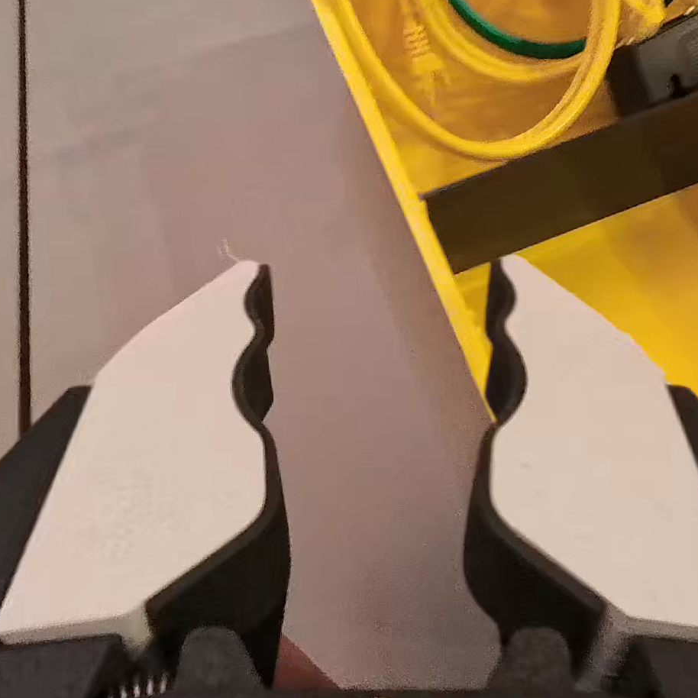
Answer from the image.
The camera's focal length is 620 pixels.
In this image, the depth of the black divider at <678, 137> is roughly 20.7cm.
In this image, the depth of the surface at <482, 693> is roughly 5.3cm.
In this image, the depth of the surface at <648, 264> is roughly 24.6cm.
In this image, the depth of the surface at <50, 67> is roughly 35.7cm.
